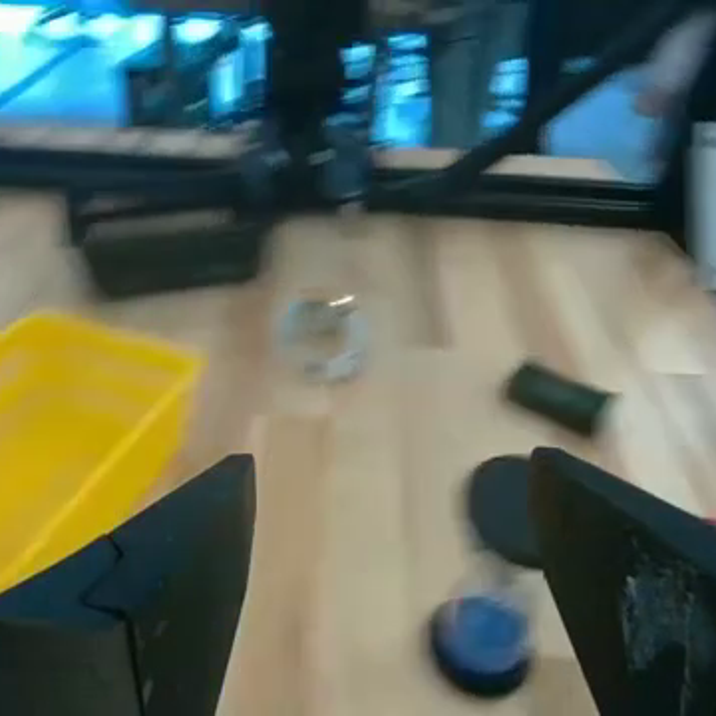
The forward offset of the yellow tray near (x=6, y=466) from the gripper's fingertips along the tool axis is 8.2 in.
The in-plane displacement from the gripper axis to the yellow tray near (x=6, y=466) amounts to 7.5 in to the left and 4.5 in down.
